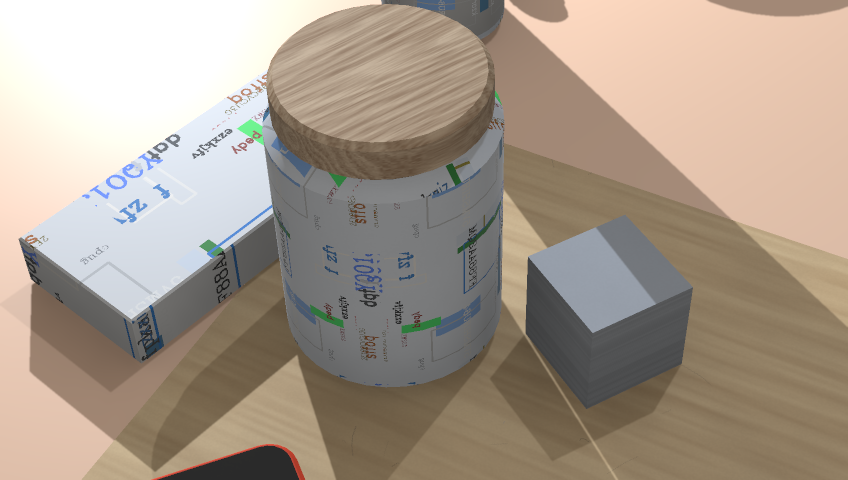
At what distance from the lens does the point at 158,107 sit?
2.056 feet

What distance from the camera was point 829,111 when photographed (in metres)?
0.614

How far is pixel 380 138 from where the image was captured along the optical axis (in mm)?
441

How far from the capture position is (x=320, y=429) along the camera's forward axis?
1.668 feet

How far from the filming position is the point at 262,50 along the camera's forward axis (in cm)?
65.1

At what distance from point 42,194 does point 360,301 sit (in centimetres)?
17.2

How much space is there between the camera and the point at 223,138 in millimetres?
577

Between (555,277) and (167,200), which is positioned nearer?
(555,277)

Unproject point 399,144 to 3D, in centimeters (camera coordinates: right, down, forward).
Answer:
(-0.7, -2.8, 44.0)

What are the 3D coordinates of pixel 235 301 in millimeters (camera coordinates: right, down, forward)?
(-68, 22, 550)

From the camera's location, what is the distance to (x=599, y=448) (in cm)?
50.0

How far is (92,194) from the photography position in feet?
1.830

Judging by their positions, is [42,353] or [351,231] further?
[42,353]

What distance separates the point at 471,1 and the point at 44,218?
19.4 cm

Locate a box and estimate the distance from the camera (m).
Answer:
(165, 230), 0.544 m

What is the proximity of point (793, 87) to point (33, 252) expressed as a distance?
31.0 cm

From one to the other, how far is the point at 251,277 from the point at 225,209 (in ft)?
0.088
